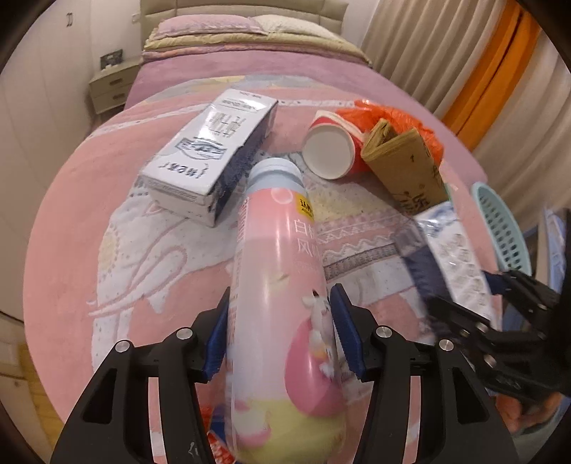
The camera is separated from the spot at (286, 350) by 73 mm.
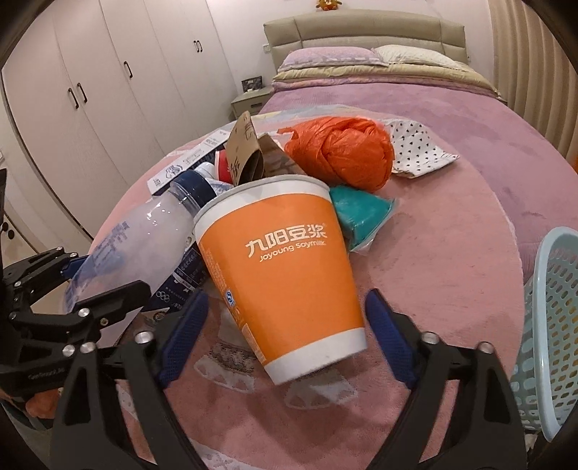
The camera is separated from the spot at (294, 195) by 128 mm.
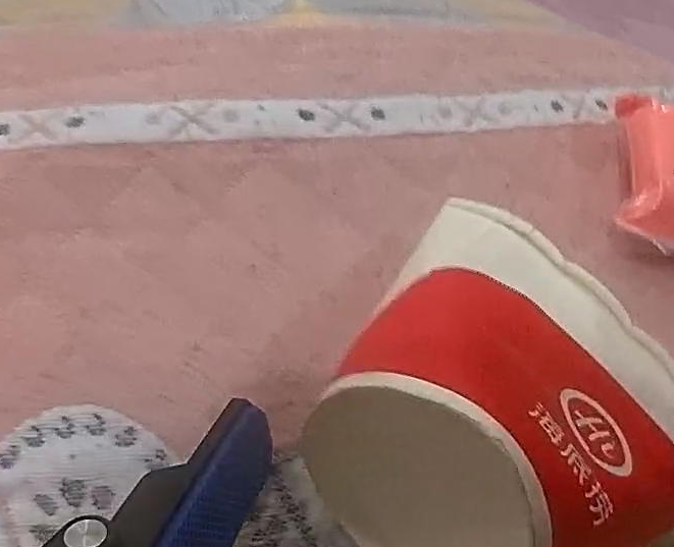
The camera is separated from the spot at (177, 310) by 143 mm.
